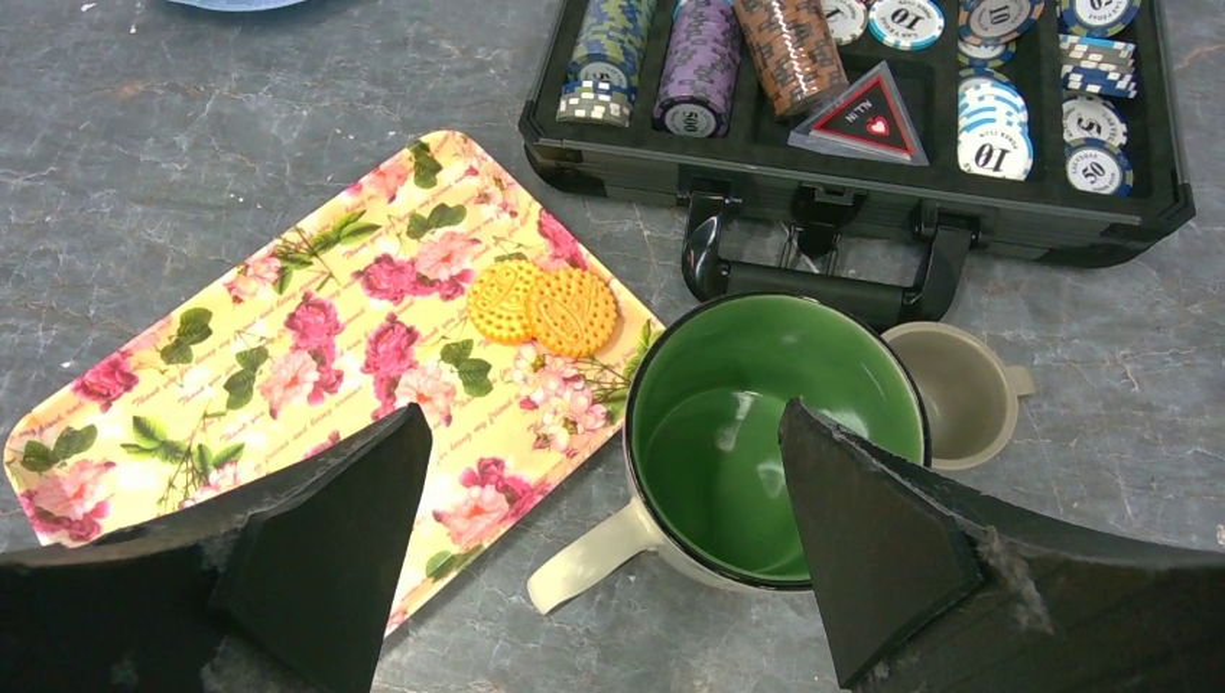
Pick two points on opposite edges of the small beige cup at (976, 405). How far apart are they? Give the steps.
Physical size ~ 5.9 cm
Opposite edges: (945, 325), (996, 455)
Apparent size = sqrt((996 - 945)**2 + (455 - 325)**2) = 140 px
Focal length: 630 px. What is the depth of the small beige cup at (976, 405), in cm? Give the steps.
Depth = focal length * physical size / apparent size = 630 * 5.9 / 140 = 26.6 cm
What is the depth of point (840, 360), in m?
0.240
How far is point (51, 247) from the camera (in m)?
0.378
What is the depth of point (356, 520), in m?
0.106
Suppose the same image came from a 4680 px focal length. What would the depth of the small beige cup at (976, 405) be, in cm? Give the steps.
Depth = focal length * physical size / apparent size = 4680 * 5.9 / 140 = 197.2 cm
